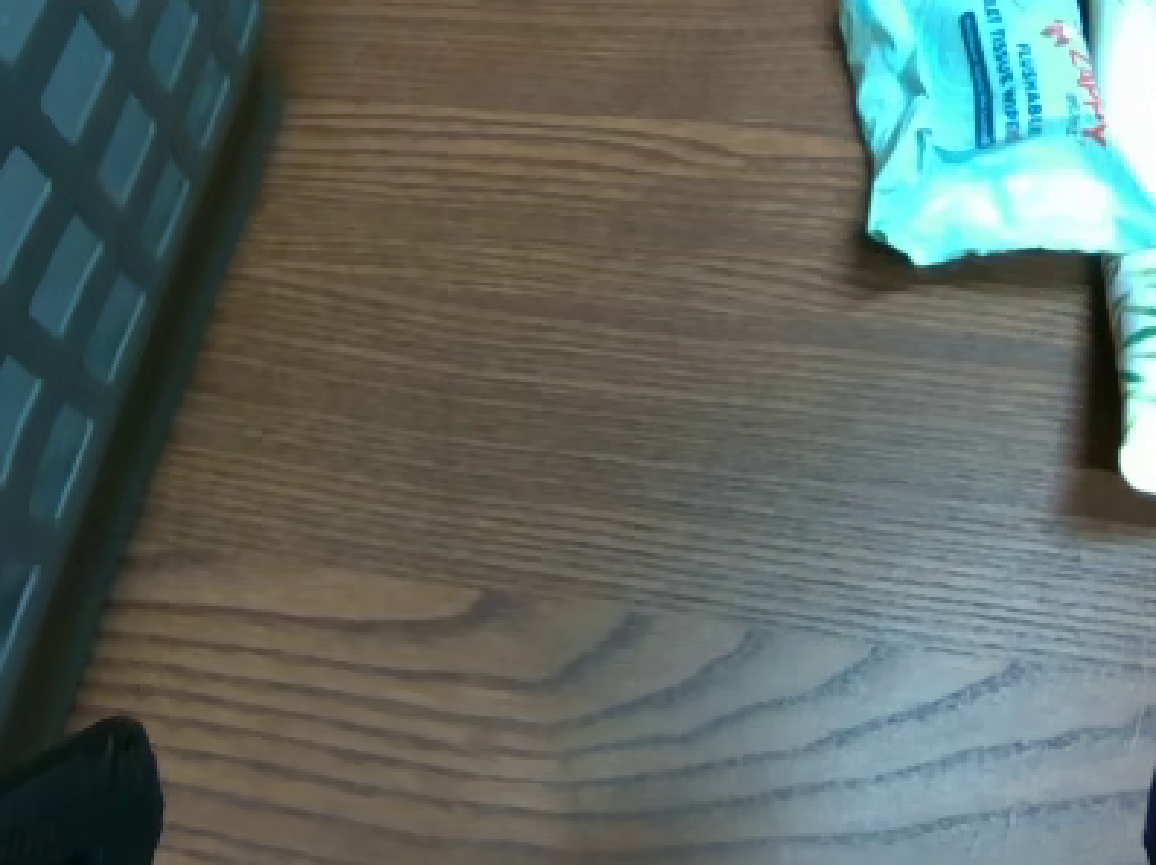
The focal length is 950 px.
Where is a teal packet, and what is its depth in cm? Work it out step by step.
Location: (1000, 173)
Opposite edges: (861, 110), (1095, 79)
Span in the image = √((1095 − 861)² + (110 − 79)²) = 236 px
Physical span ≈ 6.5 cm
Distance from the camera = focal length × physical span / span in the image = 950 × 6.5 / 236 = 26.2 cm
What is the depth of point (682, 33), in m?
0.323
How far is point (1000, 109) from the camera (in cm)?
26.1
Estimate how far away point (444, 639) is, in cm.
24.6
